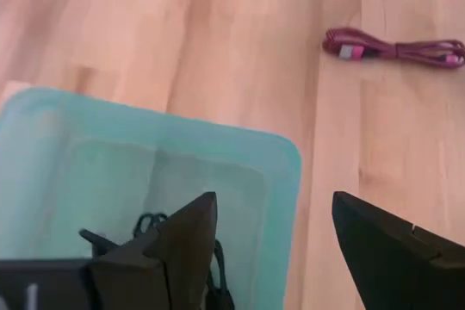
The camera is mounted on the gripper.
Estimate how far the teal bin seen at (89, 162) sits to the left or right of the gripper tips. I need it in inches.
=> 5.7 inches left
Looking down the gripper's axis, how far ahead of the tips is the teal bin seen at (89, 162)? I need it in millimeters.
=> Approximately 115 millimeters
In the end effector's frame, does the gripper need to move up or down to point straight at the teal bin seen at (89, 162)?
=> Down
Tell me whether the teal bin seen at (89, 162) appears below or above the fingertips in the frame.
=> Above
